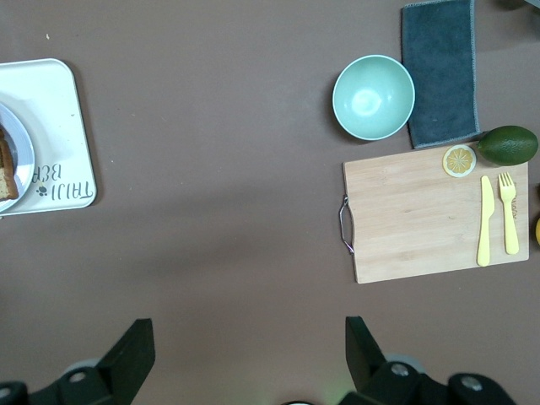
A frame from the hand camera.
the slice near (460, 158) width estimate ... 5.9 cm
